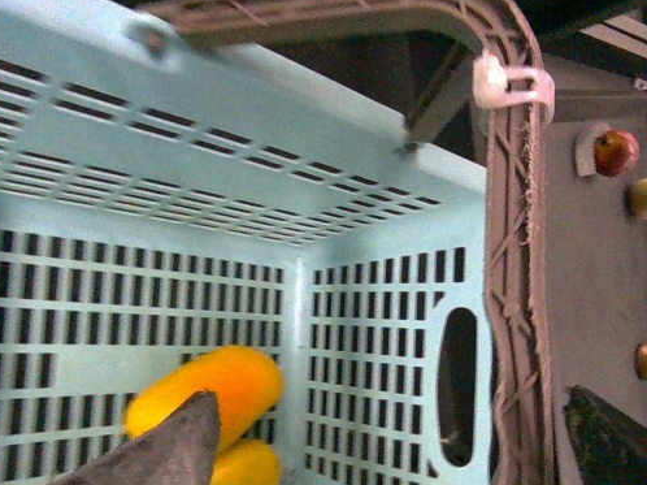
Prompt: lateral delta fingertips to the smaller yellow fruit at column 248, row 470
Tell me briefly.
Response: Maybe 73 mm to the left.

Prompt: If the gripper moves 70 mm in the direction it points, is it still short of the smaller yellow fruit at column 248, row 470, or not?
Response: yes

